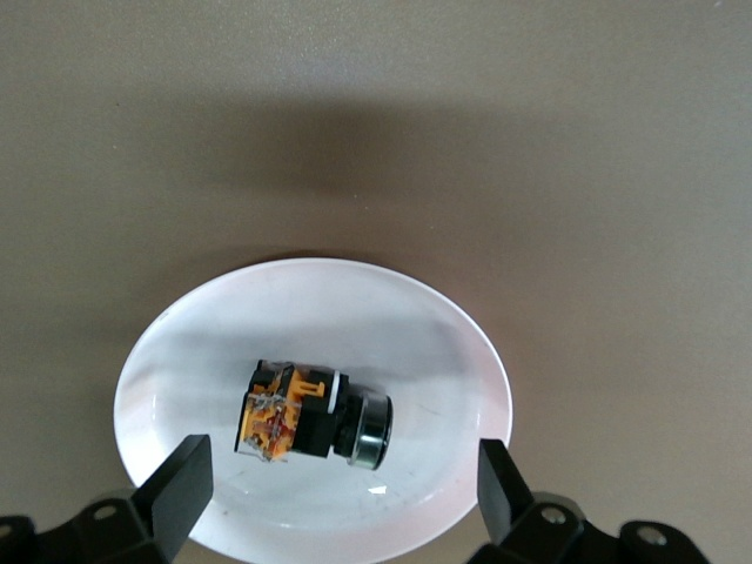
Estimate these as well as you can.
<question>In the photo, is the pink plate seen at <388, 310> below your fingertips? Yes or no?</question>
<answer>No.</answer>
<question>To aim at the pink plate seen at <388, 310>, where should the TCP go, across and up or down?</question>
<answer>To line the gripper up with the pink plate seen at <388, 310>, it should move 1.6 cm to the right and 4.2 cm up.</answer>
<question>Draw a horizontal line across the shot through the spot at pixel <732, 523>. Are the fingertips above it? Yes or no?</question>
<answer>Yes.</answer>
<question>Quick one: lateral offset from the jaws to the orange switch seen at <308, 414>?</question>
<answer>For the fingers to line up with the orange switch seen at <308, 414>, the hand should shift 1.9 cm to the left.</answer>
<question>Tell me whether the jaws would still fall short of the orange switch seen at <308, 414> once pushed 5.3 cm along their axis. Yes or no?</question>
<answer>No.</answer>
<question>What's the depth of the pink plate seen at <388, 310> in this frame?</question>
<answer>In camera coordinates, the pink plate seen at <388, 310> has a depth of 20.6 cm.</answer>
